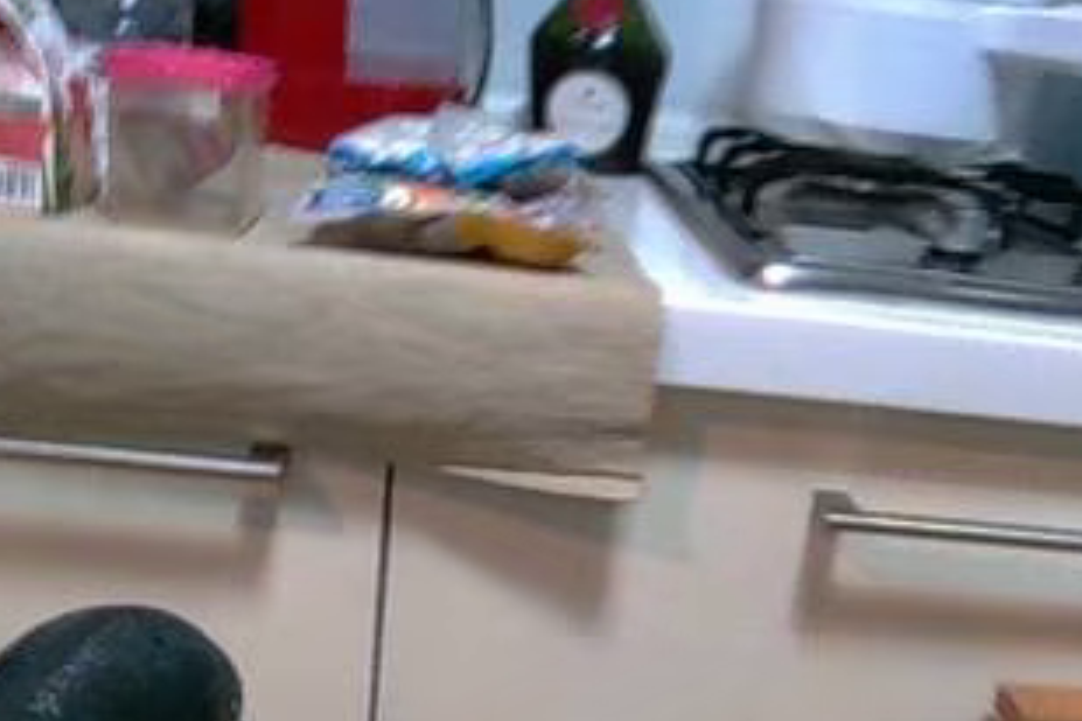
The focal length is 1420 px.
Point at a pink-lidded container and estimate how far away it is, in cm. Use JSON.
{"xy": [190, 110], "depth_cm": 58.2}
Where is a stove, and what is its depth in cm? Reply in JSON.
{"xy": [796, 215], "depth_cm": 74.3}
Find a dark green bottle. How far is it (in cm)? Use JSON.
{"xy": [593, 54], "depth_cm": 93.8}
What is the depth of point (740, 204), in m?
0.779
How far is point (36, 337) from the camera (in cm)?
58.0
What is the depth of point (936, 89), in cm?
85.4
